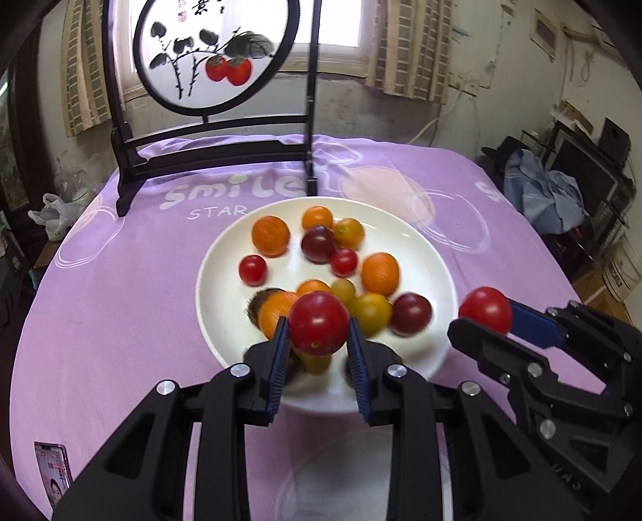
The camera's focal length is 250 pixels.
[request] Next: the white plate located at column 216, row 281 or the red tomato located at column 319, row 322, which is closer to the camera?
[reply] red tomato
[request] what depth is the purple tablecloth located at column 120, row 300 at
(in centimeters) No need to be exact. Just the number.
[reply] 22
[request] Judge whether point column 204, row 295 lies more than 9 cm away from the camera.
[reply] yep
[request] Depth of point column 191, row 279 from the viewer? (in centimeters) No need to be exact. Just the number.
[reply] 25
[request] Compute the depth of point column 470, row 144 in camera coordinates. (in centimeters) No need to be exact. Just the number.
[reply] 99
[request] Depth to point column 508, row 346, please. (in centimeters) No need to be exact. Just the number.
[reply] 8
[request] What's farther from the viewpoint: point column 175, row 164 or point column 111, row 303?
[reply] point column 175, row 164
